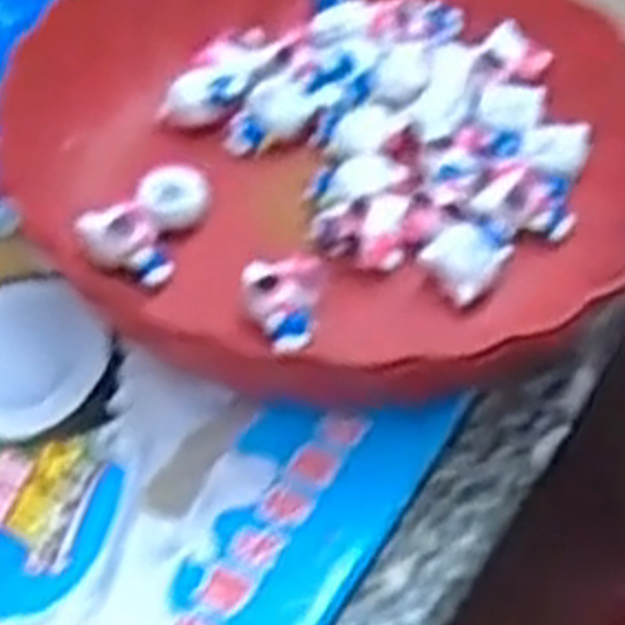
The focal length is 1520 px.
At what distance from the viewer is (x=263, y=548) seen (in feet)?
1.587

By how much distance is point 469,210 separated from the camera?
56.6 centimetres

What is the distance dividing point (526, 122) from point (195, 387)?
18.1cm

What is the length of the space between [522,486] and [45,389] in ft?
0.552

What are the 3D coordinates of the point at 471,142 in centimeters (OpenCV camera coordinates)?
(6.1, -6.5, 59.0)

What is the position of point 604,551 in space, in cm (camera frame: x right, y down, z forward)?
(19.3, 15.8, 100.1)

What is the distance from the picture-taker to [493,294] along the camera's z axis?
0.560 m

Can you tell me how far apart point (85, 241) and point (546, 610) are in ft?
1.877

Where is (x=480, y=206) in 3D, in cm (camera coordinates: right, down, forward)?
(6.2, -3.9, 56.8)

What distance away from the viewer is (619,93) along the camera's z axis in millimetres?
590

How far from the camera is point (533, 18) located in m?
0.623

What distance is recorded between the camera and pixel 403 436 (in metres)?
0.522

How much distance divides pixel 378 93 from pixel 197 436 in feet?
0.549

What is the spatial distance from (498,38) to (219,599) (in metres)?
0.270

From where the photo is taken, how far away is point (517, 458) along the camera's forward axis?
0.532 metres

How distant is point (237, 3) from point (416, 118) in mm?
99

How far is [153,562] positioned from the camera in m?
0.477

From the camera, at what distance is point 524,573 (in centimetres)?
100.1
